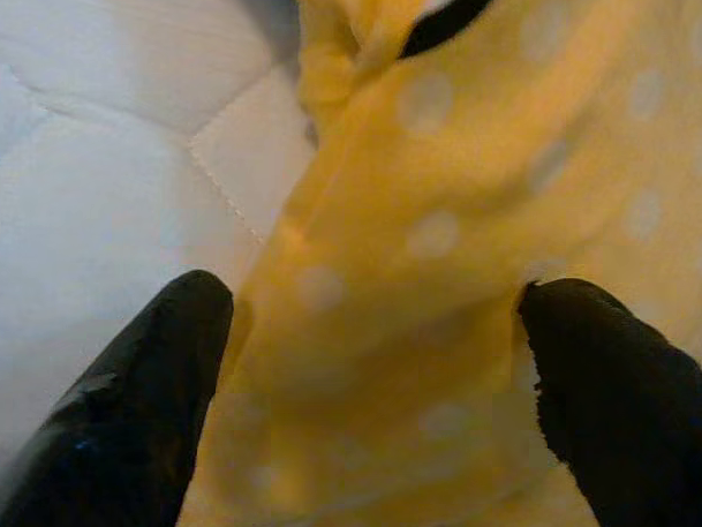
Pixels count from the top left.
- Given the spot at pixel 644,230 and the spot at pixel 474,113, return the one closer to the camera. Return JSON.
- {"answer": "spot at pixel 474,113"}
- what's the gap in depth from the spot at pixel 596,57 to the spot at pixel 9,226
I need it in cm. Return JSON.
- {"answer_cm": 3.0}
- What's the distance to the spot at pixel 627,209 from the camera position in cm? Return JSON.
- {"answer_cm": 10.3}
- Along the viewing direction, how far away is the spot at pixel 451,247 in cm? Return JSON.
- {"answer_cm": 9.1}
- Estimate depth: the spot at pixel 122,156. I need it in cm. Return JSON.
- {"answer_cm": 12.2}
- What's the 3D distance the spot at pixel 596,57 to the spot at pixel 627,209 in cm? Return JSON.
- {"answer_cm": 3.4}
